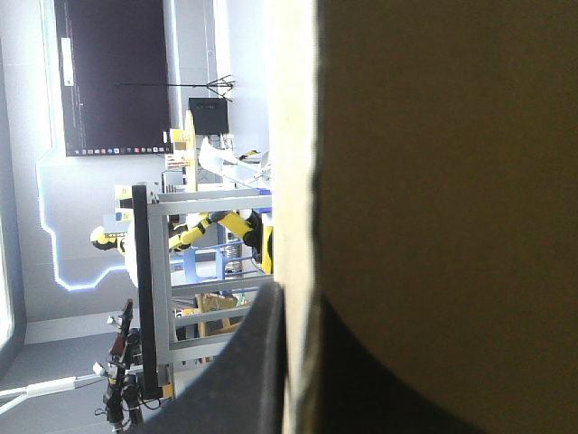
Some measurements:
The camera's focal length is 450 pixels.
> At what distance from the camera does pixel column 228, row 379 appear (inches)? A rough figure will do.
about 3 in
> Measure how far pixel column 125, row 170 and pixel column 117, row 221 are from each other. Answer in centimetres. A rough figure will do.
about 297 cm
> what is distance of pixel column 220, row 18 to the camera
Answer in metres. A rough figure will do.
about 5.18 m
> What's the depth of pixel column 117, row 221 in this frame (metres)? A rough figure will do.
about 2.53 m
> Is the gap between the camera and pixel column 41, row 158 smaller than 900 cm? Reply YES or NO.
YES
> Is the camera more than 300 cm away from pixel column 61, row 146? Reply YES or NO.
YES
